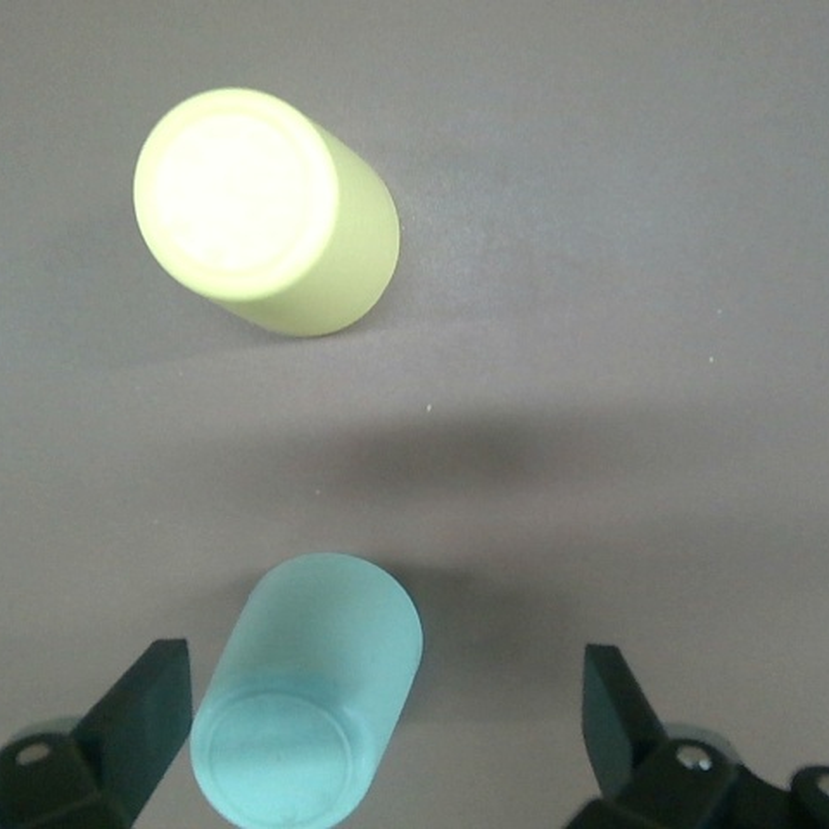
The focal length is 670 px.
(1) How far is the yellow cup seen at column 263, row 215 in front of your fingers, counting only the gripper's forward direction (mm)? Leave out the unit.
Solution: 28
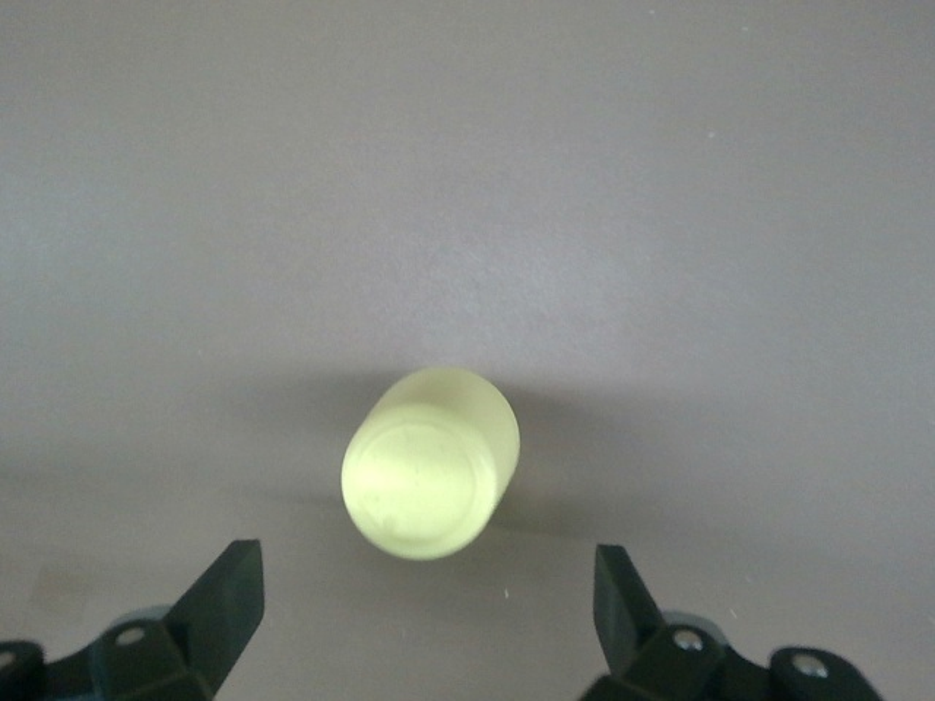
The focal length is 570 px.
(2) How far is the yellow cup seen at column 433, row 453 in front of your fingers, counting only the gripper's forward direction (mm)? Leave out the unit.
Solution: 37
